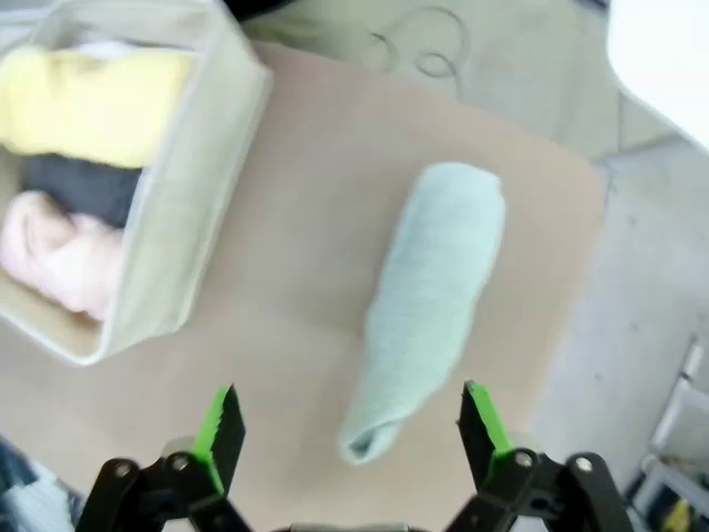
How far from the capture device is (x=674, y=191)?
127.3 cm

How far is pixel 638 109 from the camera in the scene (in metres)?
1.240

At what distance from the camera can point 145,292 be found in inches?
10.77

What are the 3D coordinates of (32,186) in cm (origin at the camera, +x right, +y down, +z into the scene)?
(-31.9, -8.7, 29.9)

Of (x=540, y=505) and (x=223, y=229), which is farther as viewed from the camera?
(x=223, y=229)

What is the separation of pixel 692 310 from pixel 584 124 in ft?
3.144

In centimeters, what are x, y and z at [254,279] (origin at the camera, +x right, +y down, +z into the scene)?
(-9.6, 0.5, 37.5)

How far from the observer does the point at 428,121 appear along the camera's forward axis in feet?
1.192

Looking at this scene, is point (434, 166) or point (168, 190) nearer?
point (168, 190)

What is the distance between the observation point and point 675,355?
1.331 meters

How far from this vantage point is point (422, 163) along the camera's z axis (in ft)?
1.202

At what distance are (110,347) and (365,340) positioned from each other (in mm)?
226

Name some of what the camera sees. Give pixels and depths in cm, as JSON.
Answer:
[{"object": "pink rolled towel", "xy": [50, 249], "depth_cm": 28.4}]

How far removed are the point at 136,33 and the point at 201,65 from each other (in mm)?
147

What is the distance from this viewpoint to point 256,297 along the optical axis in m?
0.376

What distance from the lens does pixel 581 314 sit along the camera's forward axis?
1.323 metres

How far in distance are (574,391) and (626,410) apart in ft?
1.047
